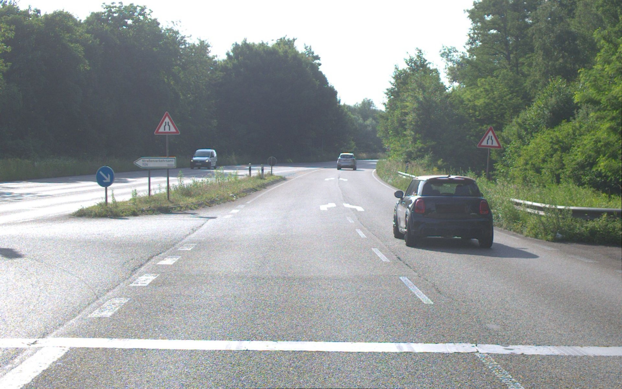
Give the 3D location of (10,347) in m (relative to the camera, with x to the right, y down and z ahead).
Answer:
(-2.50, 1.30, 9.30)

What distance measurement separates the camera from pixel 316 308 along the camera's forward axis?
1220cm

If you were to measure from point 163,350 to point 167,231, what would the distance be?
51.3ft

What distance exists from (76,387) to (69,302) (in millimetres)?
4794

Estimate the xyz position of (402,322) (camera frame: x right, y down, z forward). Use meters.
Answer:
(0.95, 1.32, 11.23)

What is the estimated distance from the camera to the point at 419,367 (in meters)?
8.73

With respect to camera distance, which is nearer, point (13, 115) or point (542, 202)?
point (542, 202)

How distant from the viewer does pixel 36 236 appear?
22.5 m

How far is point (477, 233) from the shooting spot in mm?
20818

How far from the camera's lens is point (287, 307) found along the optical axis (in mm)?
12290

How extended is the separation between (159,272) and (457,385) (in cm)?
850

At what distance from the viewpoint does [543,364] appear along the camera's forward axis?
29.3 ft

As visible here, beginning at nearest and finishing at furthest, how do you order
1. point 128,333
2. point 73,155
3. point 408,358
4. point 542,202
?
1. point 408,358
2. point 128,333
3. point 542,202
4. point 73,155

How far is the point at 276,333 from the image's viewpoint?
10.3 metres

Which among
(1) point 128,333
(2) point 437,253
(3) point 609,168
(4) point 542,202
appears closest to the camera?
(1) point 128,333

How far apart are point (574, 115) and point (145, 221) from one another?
42.5 metres

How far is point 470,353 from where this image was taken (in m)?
9.37

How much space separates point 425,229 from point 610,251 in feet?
13.1

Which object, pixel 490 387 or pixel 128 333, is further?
pixel 128 333

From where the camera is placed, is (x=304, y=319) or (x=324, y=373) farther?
(x=304, y=319)

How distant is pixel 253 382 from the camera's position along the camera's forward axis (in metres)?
7.98

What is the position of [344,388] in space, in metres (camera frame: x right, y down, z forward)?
(0.25, 1.38, 7.82)

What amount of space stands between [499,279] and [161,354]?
7.83 meters
